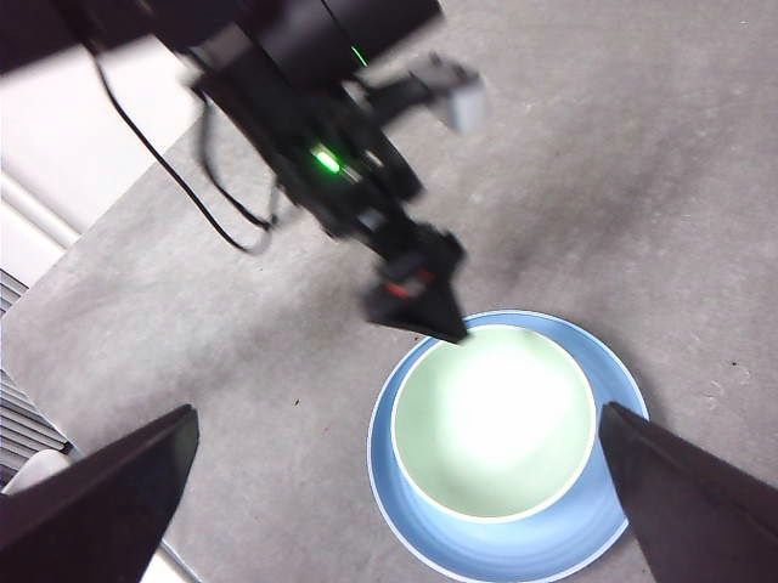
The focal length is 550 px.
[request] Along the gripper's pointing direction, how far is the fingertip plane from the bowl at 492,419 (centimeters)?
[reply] That'd be 24.4 cm.
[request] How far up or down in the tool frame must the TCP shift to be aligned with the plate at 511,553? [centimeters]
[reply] You'd move 21.8 cm down.
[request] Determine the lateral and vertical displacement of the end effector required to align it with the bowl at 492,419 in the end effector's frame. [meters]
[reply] The gripper should go 0.070 m to the right and 0.168 m down.
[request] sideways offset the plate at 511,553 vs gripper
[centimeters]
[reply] 7.3 cm to the right or so.
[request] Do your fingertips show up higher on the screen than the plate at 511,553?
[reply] Yes.
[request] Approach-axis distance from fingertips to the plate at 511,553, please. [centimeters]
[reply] The plate at 511,553 is 16.8 cm ahead.
